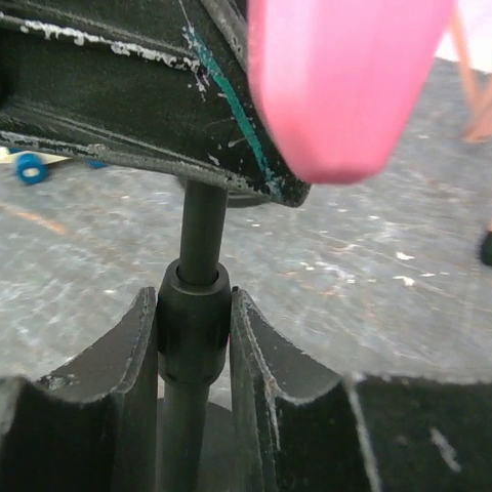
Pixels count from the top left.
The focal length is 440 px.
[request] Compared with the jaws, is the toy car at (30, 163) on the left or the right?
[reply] Left
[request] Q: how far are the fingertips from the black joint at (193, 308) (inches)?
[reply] ~1.0 inches
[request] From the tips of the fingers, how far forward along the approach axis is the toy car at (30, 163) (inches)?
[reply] ~9.2 inches
